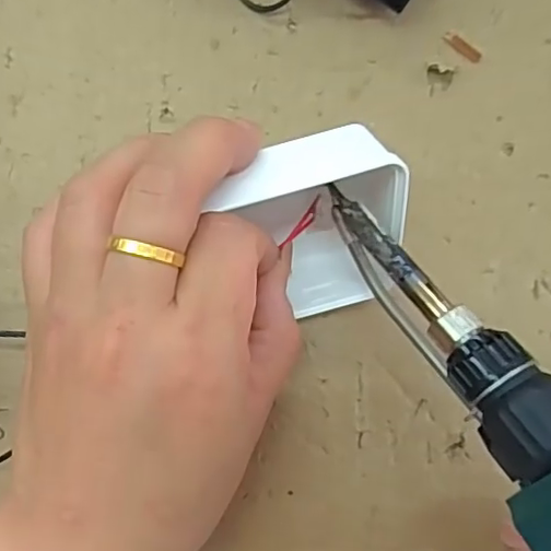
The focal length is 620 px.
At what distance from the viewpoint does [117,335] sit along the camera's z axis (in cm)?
14.2

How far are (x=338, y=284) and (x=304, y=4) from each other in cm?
10.3

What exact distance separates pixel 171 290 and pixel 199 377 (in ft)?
0.074

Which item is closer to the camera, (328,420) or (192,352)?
(192,352)

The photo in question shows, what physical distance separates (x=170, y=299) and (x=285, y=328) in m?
0.053

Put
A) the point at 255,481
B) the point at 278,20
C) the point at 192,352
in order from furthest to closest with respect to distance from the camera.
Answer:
the point at 278,20
the point at 255,481
the point at 192,352

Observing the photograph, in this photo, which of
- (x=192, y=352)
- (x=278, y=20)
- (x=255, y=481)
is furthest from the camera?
(x=278, y=20)

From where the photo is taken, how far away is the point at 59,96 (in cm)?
22.1

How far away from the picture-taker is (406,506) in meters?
0.225

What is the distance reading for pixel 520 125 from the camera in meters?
0.248

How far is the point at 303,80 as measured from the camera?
0.779ft

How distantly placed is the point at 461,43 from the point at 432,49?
0.034 ft

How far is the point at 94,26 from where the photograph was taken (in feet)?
0.741

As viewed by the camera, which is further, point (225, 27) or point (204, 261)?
point (225, 27)

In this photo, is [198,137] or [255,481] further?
[255,481]

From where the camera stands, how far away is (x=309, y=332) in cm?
22.4

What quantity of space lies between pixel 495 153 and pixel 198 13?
11.8cm

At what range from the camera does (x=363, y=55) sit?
0.243 metres

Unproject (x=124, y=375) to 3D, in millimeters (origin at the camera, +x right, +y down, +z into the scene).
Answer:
(-36, 24, 142)

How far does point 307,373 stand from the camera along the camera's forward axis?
0.733 ft

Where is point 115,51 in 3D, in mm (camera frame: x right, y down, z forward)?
(-59, -79, 227)

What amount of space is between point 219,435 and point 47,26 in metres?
0.162

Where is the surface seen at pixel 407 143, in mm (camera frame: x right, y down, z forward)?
(45, -46, 240)
